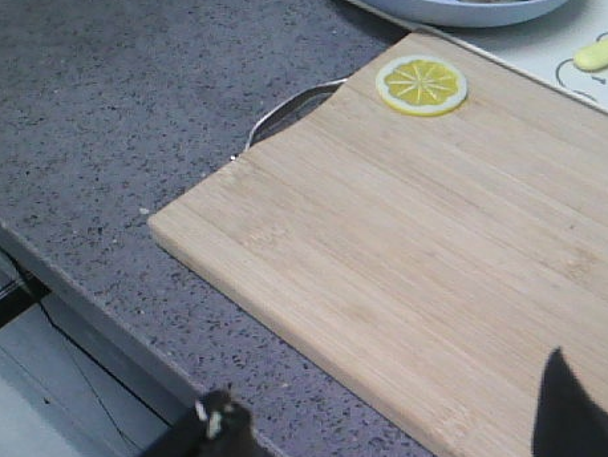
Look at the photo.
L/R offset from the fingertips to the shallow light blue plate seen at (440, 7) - 37 mm right
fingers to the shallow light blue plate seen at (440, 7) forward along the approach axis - 365 mm
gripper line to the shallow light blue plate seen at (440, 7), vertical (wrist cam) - 71 mm up
